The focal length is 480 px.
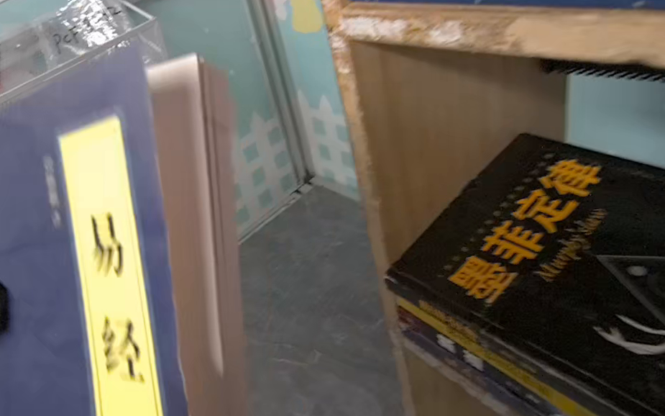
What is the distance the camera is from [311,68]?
816 mm

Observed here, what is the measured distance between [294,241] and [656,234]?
55.8 cm

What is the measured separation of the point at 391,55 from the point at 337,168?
2.108ft

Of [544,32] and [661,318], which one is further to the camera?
[661,318]

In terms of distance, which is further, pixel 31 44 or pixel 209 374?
pixel 31 44

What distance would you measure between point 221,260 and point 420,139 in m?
0.195

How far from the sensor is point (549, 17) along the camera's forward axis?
169 millimetres

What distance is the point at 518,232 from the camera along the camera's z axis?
0.318 m

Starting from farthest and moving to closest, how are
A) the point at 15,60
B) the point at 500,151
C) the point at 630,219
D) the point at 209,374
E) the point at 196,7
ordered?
the point at 196,7 > the point at 15,60 > the point at 500,151 > the point at 630,219 > the point at 209,374

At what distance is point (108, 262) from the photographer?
5.27 inches

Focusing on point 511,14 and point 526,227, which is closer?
point 511,14

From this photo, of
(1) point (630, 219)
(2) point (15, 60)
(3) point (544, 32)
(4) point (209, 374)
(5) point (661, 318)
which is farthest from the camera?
(2) point (15, 60)

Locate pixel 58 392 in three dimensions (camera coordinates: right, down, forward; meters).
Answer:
(-0.089, 0.057, 0.143)

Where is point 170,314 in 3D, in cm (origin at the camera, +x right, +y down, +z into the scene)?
(-4.4, 2.7, 12.5)

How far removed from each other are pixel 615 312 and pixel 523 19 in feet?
0.522

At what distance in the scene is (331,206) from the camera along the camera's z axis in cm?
85.5

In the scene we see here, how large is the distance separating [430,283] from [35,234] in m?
0.225

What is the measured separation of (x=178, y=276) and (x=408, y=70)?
19.3 cm

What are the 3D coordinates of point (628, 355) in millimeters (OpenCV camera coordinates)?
(129, 62, 254)

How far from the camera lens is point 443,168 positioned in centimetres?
32.7

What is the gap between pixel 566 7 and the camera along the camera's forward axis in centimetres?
16.6

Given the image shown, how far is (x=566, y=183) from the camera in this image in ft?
1.102

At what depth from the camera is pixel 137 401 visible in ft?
0.429
